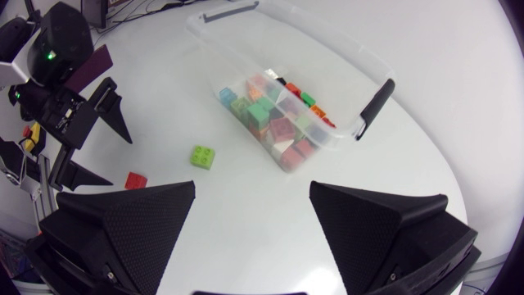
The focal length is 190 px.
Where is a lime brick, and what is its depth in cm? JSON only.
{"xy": [203, 156], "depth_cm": 29.3}
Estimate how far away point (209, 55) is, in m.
0.264
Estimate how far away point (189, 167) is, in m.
0.301
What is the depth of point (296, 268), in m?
0.230
